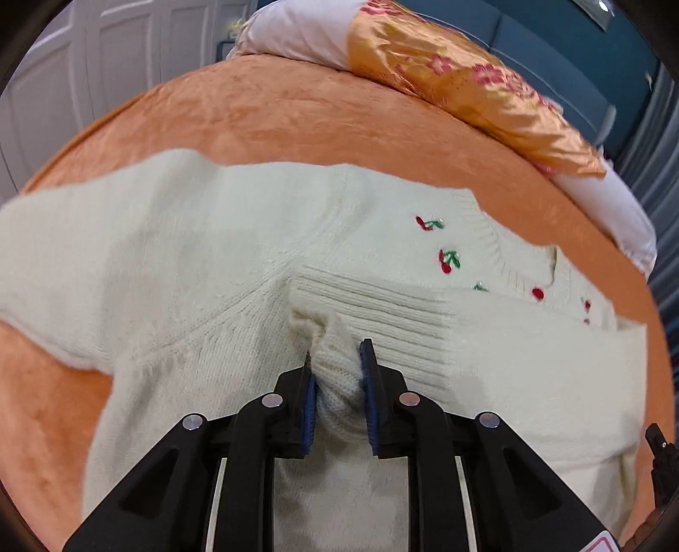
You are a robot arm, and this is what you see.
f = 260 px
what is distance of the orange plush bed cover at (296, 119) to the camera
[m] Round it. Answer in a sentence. The distance from the camera to the orange plush bed cover at (296, 119) is 0.27 m.
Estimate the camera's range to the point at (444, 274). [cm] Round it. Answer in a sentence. The range from the camera to the point at (444, 274) is 17 cm.
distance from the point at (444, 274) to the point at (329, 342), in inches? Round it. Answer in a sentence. The distance separating the point at (444, 274) and the point at (329, 342) is roughly 4 in.
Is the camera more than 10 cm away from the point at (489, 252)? yes
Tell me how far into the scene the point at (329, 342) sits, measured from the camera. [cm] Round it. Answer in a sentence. The camera is separated from the point at (329, 342) by 11 cm.
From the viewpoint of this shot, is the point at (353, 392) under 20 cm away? yes
